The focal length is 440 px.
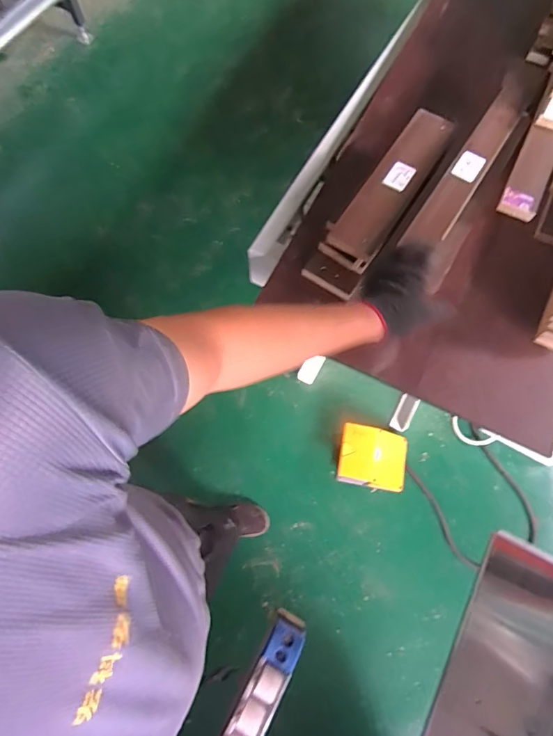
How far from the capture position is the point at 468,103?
1040mm

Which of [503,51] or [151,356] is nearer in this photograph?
[151,356]

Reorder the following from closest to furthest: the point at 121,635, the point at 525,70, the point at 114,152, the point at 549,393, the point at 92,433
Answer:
the point at 92,433 < the point at 121,635 < the point at 549,393 < the point at 525,70 < the point at 114,152

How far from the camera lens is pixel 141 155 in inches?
74.82

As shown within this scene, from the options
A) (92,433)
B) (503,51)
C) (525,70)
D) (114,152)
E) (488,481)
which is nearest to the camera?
(92,433)

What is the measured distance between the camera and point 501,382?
822 mm

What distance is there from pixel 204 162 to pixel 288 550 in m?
1.575

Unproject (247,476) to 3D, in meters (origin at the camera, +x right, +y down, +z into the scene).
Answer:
(-0.097, 0.367, 1.495)

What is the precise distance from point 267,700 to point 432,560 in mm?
1070

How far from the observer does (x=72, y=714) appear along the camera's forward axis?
0.247 metres

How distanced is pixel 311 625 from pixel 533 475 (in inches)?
35.01

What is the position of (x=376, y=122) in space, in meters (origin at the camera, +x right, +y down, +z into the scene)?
(0.235, -0.578, 1.046)

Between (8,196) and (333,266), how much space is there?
177.6 cm

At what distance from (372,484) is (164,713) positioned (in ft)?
3.827

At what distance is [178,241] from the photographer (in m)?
1.817

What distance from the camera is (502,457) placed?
1.512 m

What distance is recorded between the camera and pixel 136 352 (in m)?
0.286

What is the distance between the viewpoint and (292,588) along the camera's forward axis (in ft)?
4.648

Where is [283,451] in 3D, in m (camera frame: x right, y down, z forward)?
(0.025, 0.286, 1.526)

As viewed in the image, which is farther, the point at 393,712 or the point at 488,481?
the point at 488,481

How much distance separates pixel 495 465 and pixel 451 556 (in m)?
0.335

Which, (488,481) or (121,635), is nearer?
(121,635)

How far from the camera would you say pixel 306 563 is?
1436 mm
